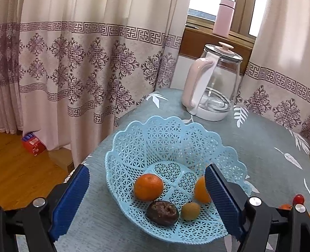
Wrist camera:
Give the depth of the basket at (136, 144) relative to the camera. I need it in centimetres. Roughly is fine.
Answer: About 28 cm
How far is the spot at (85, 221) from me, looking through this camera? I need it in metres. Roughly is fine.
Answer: About 0.18 m
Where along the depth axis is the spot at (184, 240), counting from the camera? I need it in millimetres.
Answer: About 157 mm
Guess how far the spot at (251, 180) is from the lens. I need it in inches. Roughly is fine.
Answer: About 12 in
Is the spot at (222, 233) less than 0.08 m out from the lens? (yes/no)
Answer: No
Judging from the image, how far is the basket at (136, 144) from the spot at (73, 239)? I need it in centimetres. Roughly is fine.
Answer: About 17 cm
